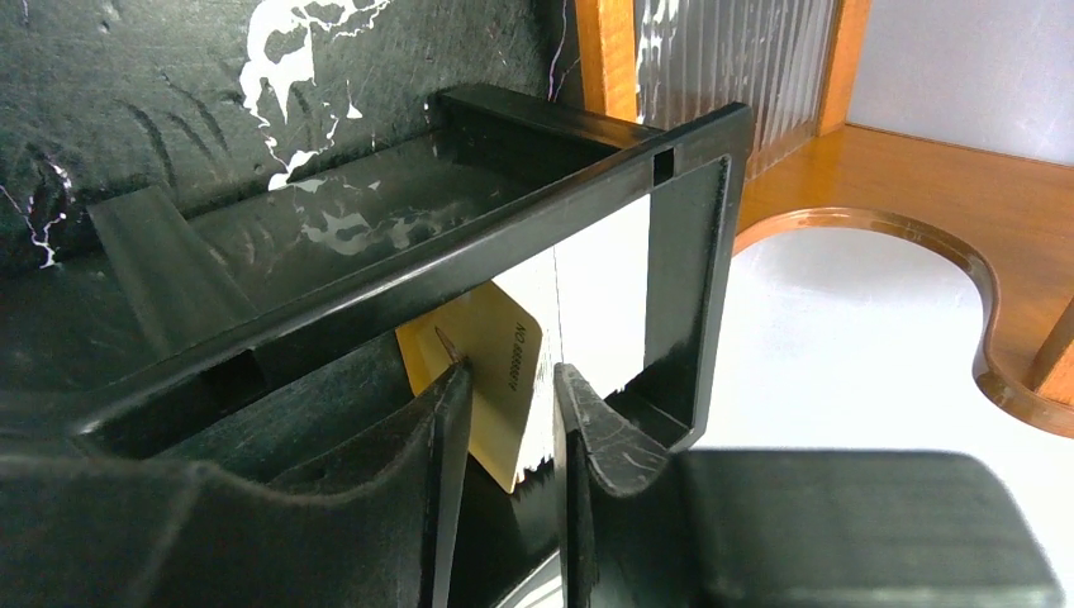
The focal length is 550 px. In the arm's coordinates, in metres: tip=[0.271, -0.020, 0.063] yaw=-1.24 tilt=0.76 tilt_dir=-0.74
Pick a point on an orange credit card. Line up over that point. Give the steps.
Orange credit card: pixel (493, 369)
Where the gripper would land: (509, 374)
Offset right in the picture ≈ -0.006 m
Offset up in the picture ≈ 0.004 m
Picture right, in the arm's axes = (cos(yaw), sin(yaw)) = (cos(-1.24), sin(-1.24)) = (0.325, -0.946)
Picture up, in the arm's axes = (-sin(yaw), cos(yaw)) = (0.946, 0.325)
Move = offset right * picture right + offset up * picture up = -0.006 * (0.325, -0.946) + 0.004 * (0.946, 0.325) = (0.002, 0.007) m
Target = tip + move = (0.271, -0.020) + (0.002, 0.007) = (0.273, -0.013) m
Length of the move = sqrt(0.002^2 + 0.007^2) = 0.007 m
Lined up already (within 0.02 m)? 0.007 < 0.02, so yes
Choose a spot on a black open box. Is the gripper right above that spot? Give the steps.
Black open box: pixel (507, 241)
Where the gripper would land: (509, 374)
Offset right in the picture ≈ -0.019 m
Offset up in the picture ≈ 0.052 m
Picture right, in the arm's axes = (cos(yaw), sin(yaw)) = (cos(-1.24), sin(-1.24)) = (0.325, -0.946)
Picture up, in the arm's axes = (-sin(yaw), cos(yaw)) = (0.946, 0.325)
Move = offset right * picture right + offset up * picture up = -0.019 * (0.325, -0.946) + 0.052 * (0.946, 0.325) = (0.043, 0.035) m
Target = tip + move = (0.271, -0.020) + (0.043, 0.035) = (0.314, 0.015) m
Length of the move = sqrt(0.043^2 + 0.035^2) = 0.055 m
Lined up (within 0.02 m)? 0.055 >= 0.02, so no
